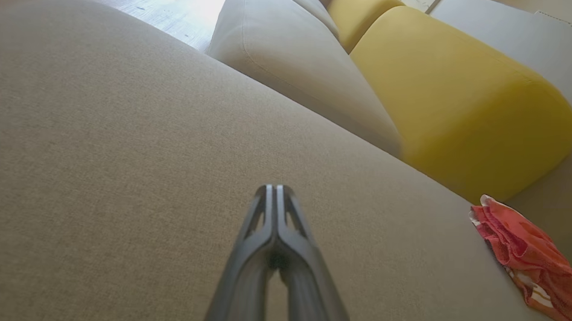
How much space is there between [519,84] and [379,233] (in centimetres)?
67.3

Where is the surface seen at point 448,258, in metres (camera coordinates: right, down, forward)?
(0.210, 0.127, 0.396)

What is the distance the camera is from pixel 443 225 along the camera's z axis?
0.459 metres

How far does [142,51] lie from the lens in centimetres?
34.5

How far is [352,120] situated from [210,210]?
625 millimetres

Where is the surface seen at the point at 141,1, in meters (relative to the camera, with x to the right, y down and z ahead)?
(-0.703, -0.776, 1.361)

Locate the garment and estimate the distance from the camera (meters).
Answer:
(533, 257), 0.457 meters

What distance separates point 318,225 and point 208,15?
5.927 feet

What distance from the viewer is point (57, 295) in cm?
14.8

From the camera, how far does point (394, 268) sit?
31.5cm

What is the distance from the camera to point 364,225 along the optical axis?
334mm

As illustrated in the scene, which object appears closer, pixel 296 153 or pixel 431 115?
pixel 296 153

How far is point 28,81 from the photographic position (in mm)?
223

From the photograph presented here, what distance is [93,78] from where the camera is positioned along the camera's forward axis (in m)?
0.264

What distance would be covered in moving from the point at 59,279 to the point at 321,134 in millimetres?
356

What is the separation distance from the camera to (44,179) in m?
0.178

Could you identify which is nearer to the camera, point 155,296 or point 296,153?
point 155,296

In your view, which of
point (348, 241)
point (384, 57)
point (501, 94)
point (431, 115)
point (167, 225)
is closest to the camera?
point (167, 225)
